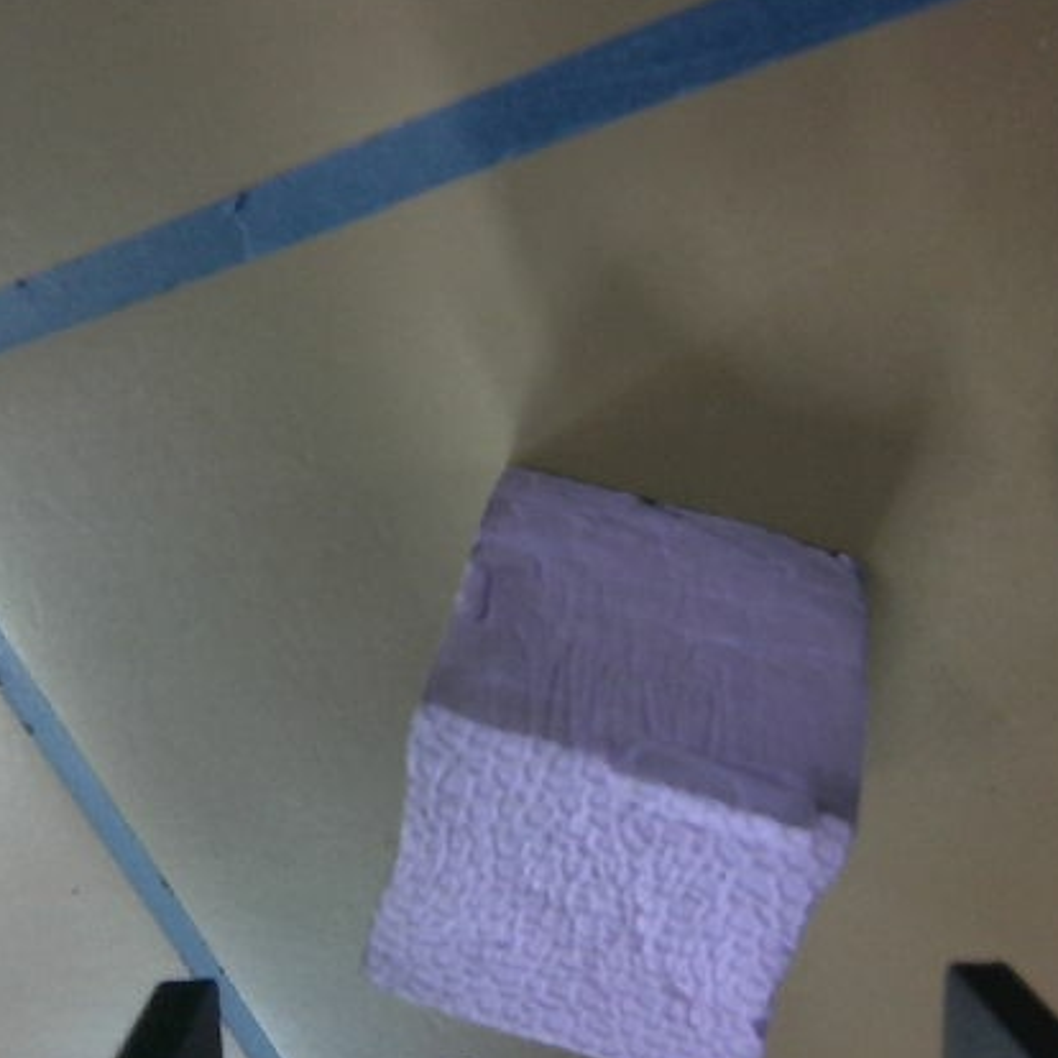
For a two-finger grasp, how wide is the block? I need it in inches.
The real width of the block is roughly 2.0 inches.
Along whichever side is longest, how long is the block? I need it in inches.
The object referred to as the block is roughly 3.2 inches long.
Depth reading at the block? I need it in inches.
The block is at a depth of 5.5 inches.
